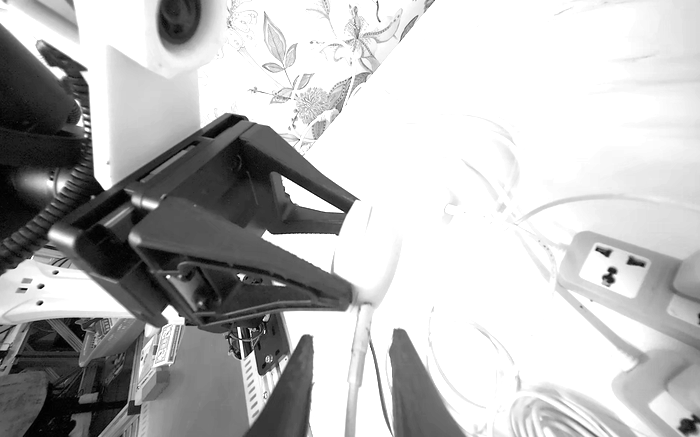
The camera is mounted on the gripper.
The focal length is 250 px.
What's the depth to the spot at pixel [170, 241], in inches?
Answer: 3 in
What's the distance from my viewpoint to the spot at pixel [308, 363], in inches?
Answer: 3 in
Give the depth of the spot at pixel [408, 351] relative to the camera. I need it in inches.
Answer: 3 in
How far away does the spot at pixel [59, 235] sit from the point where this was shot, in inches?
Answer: 3 in
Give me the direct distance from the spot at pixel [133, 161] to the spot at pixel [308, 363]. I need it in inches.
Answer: 4 in
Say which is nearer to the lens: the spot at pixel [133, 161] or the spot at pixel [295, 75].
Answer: The spot at pixel [133, 161]
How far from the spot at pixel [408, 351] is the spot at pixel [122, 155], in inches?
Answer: 5 in
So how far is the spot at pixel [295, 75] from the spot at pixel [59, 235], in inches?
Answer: 23 in
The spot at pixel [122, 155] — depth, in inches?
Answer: 4 in
